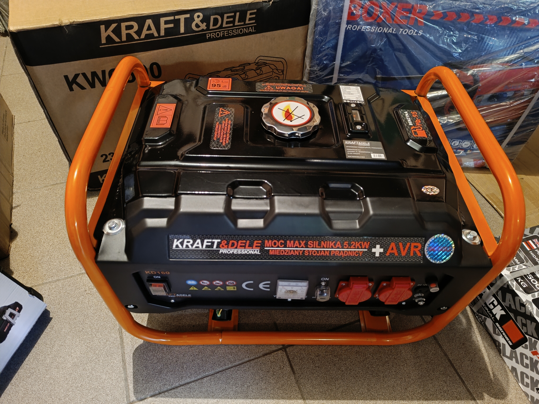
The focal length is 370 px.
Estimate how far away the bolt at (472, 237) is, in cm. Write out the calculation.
Opposite edges: (461, 234), (481, 239)
True size ≈ 2.8 cm
Apparent size = sqrt((481 - 461)^2 + (239 - 234)^2) = 21 px
Distance from the camera = focal length * true size / apparent size = 370 * 2.8 / 21 = 49.3 cm
